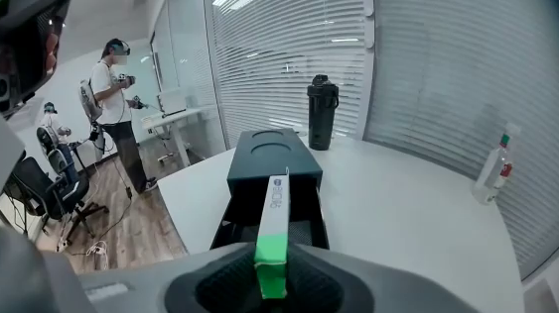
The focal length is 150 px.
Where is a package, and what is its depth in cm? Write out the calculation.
Pixel: (274, 218)
Edges: (258, 234), (288, 235)
Size in the image = sqrt((288 - 258)^2 + (235 - 234)^2) = 30 px
True size ≈ 2.3 cm
Depth = focal length * true size / size in the image = 150 * 2.3 / 30 = 11.5 cm
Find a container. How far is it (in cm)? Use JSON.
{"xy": [270, 154], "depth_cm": 28.8}
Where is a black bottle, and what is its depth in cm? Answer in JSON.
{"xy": [320, 114], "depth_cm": 38.4}
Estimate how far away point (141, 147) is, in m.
3.136
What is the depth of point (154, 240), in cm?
102.8
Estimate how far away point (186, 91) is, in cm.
159.3
